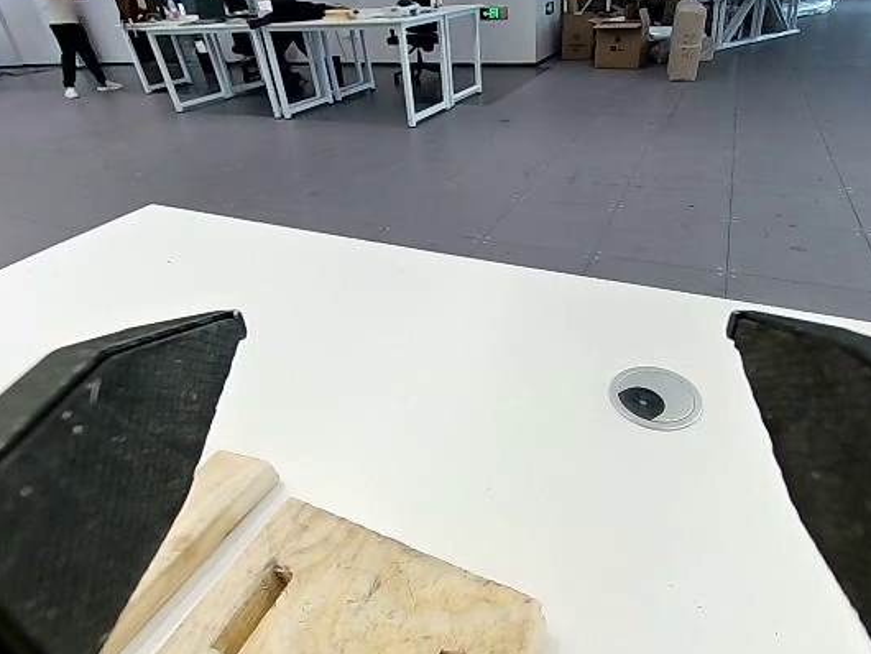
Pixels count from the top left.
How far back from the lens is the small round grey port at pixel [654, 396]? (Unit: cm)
33.2 centimeters
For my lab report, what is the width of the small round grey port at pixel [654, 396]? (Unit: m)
0.057 meters
